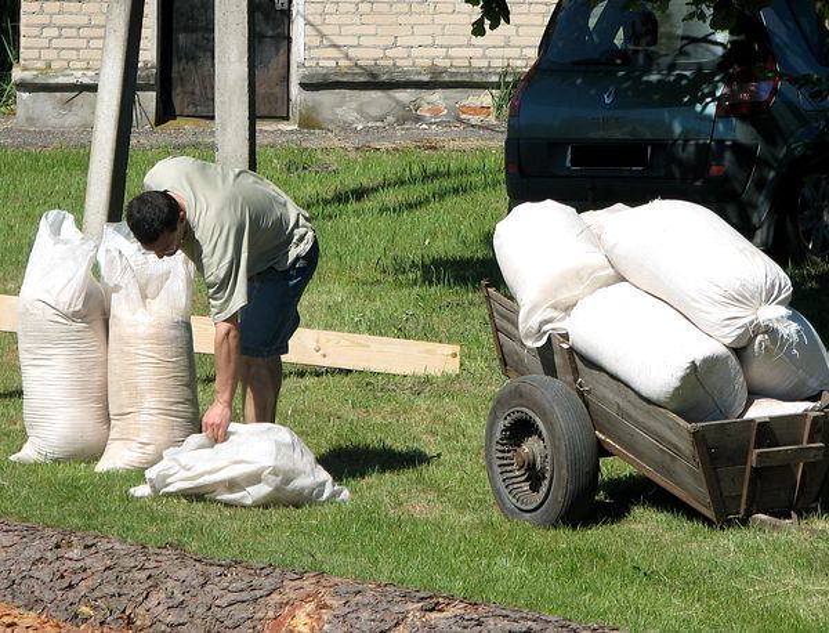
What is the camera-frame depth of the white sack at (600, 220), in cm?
1285.2
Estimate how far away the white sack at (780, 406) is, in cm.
1180.5
